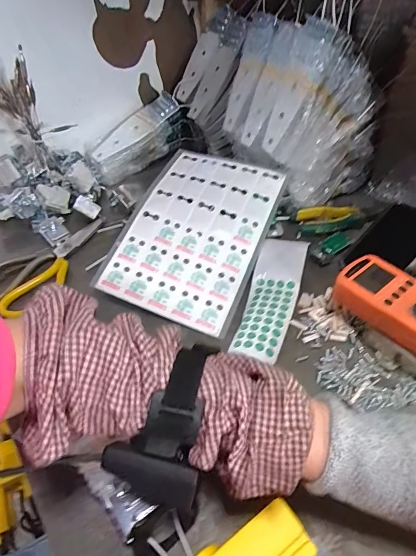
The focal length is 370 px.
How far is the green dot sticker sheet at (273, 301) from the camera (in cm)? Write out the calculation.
Edge pixels: (290, 240), (253, 357)
Real size ≈ 15.4 cm
Apparent size = √((290 − 253)² + (357 − 240)²) = 123 px
Depth = focal length × real size ÷ apparent size = 370 × 15.4 ÷ 123 = 46.3 cm
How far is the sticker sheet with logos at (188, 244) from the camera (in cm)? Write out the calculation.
Edge pixels: (224, 158), (158, 315)
Real size ≈ 23.2 cm
Apparent size = √((224 − 158)² + (315 − 158)²) = 170 px
Depth = focal length × real size ÷ apparent size = 370 × 23.2 ÷ 170 = 50.5 cm
